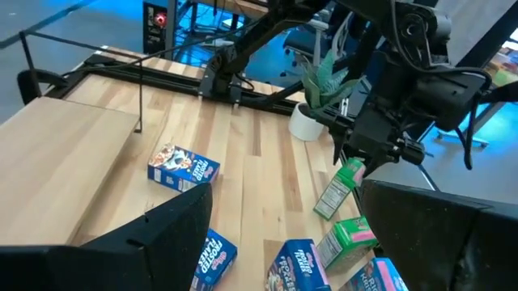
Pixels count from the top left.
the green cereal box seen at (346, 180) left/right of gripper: Right.
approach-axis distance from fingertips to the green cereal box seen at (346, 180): 35 cm.
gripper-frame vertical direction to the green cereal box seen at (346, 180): Down.
